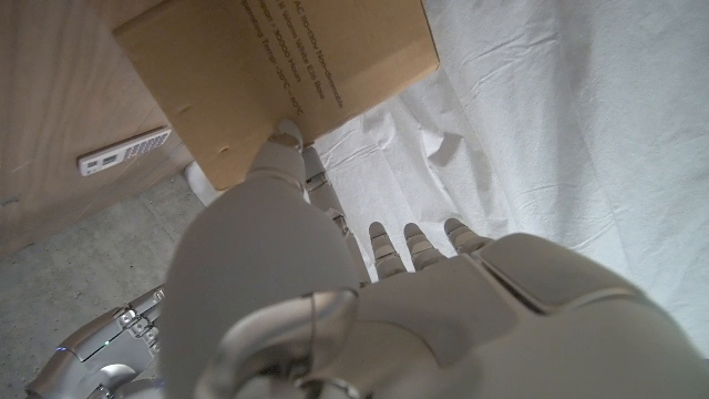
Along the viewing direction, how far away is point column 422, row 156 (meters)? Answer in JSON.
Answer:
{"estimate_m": 0.547}
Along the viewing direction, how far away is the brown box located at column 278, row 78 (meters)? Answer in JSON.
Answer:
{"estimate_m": 0.117}
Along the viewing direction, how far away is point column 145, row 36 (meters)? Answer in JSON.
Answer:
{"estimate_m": 0.102}
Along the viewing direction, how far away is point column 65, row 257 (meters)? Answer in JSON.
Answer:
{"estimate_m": 0.542}
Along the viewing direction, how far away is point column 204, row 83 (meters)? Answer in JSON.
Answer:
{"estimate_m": 0.111}
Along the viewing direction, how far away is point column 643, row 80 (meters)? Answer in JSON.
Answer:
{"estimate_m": 0.361}
